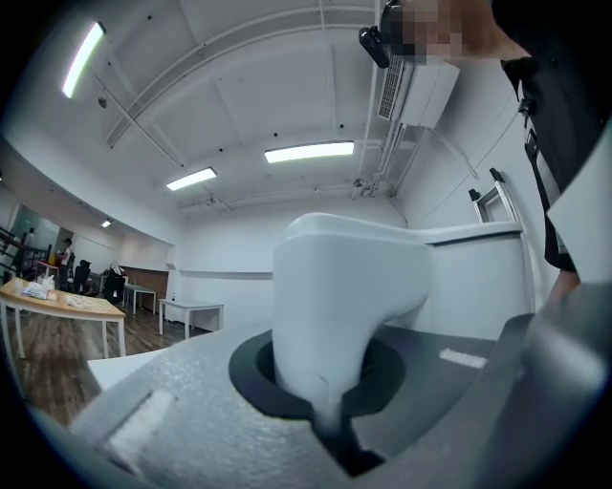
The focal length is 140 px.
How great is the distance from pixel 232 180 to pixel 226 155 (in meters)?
0.583

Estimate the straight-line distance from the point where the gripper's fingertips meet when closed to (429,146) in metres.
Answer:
2.598

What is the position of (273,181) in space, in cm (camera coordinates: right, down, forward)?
(-69.5, -120.4, 277.3)

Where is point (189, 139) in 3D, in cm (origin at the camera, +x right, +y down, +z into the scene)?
(-196.3, -168.2, 169.3)

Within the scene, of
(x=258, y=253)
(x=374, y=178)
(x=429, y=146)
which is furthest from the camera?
(x=258, y=253)

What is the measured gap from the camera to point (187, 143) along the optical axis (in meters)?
1.744

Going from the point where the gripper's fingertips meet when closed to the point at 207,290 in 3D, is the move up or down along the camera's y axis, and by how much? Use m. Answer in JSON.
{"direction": "down", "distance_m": 1.041}

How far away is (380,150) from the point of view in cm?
190.2

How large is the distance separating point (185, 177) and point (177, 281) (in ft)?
8.504

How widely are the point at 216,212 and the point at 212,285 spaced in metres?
1.779

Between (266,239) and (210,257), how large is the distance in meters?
1.397

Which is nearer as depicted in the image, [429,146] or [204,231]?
[429,146]

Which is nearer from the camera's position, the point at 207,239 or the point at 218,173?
the point at 218,173

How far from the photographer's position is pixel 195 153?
6.378 ft

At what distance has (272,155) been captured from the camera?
1651 millimetres

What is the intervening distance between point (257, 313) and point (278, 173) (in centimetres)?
269.4

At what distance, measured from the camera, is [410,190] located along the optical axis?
2223 mm

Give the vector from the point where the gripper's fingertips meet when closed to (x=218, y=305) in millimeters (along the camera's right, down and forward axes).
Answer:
(-1748, 1197, 2296)

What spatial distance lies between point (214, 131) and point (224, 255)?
7.727ft

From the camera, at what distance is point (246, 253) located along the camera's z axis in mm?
2794

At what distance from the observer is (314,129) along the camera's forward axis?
1.813 m

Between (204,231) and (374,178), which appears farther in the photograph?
(204,231)

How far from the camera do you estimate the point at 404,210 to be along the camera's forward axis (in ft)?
8.414

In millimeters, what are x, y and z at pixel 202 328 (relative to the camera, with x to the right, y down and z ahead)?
(-2289, 1891, 2427)

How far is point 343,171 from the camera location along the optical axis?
2.486 m

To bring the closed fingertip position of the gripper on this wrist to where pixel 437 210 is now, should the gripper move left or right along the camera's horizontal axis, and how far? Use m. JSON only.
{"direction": "right", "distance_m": 1.824}

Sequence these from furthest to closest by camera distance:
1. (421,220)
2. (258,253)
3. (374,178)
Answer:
1. (258,253)
2. (374,178)
3. (421,220)
